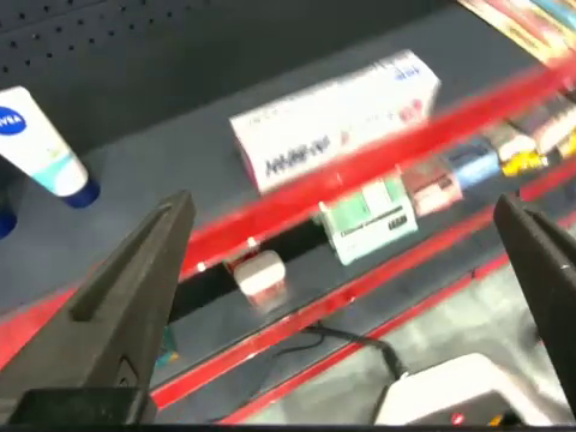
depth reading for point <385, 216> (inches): 29.6
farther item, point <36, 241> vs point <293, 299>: point <293, 299>
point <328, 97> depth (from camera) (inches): 13.4
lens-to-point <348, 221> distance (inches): 28.8
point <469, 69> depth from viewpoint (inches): 16.7
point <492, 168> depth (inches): 32.5
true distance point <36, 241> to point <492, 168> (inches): 32.4
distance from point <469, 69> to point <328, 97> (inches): 7.7
